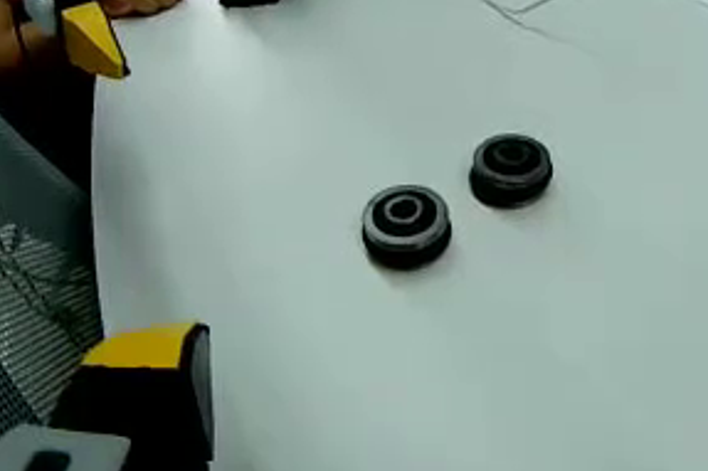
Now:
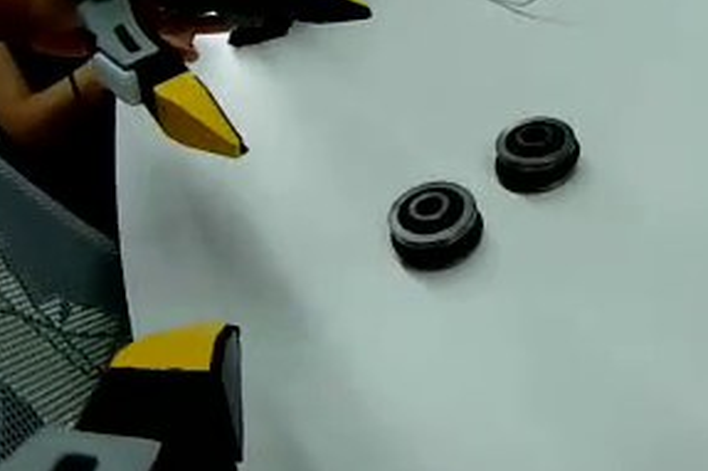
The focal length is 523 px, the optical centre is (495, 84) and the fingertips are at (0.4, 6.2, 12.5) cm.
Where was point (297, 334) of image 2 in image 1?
[263, 322]
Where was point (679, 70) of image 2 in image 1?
[661, 106]
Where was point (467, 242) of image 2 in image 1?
[436, 249]
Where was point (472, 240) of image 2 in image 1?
[441, 247]
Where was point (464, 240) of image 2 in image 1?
[434, 246]
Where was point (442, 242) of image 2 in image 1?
[412, 246]
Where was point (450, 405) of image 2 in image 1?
[408, 406]
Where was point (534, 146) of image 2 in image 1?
[510, 164]
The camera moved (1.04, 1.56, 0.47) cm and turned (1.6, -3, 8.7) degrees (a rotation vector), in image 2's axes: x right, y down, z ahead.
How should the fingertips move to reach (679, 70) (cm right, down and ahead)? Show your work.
Match in image 1: (661, 106)
Lens distortion: small
Corrected for the turn = (661, 106) rotated by (-1.6, 3, -8.7) degrees = (694, 93)
Disparity in y = 93 - 70 = 23 px
Pixels from centre = 93 - 84 = 9 px
Depth = (focal length * move down - pixels from centre * move ahead) / disparity = (523 * 1.56 - 9 * 0.47) / 23 = (815.88 - 4.23) / 23 = 811.65 / 23 = 35.3 cm
Right of the camera ~ 13.0 cm
Down from the camera ~ -1.0 cm
From the fingertips = (right, down, depth) - fingertips = (13.0, -1.0, 35.3) - (0.4, 6.2, 12.5) = (12.6, -7.2, 22.8) cm
Between the fingers? no
